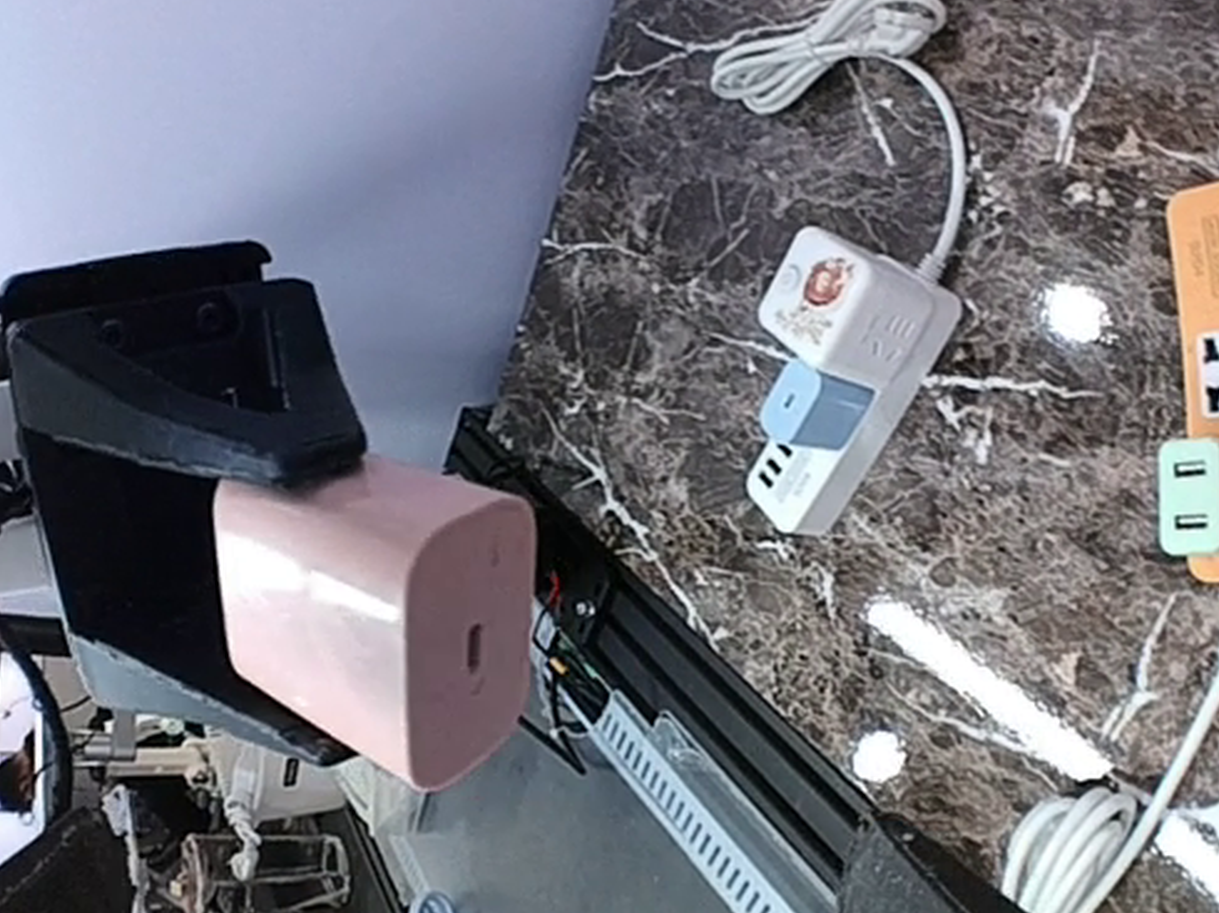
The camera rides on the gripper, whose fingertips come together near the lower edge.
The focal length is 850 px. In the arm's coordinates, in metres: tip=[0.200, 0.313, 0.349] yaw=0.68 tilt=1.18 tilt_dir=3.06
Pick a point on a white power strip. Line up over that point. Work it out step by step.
White power strip: pixel (849, 312)
Spot straight below the gripper: (1210, 659)
Offset right in the image ≈ -0.119 m
Offset up in the image ≈ 0.167 m
Image right, in the arm's axes = (cos(yaw), sin(yaw)) = (cos(0.68), sin(0.68)) = (0.778, 0.629)
Image up, in the arm's axes = (-sin(yaw), cos(yaw)) = (-0.629, 0.778)
Move = offset right × image right + offset up × image up = -0.119 × (0.778, 0.629) + 0.167 × (-0.629, 0.778) = (-0.198, 0.055) m
Target = tip + move = (0.200, 0.313) + (-0.198, 0.055) = (0.002, 0.368) m
Length of the move = √((-0.198)² + 0.055²) = 0.205 m
Lined up before the move (within 0.02 m)? 0.205 ≥ 0.02, so no
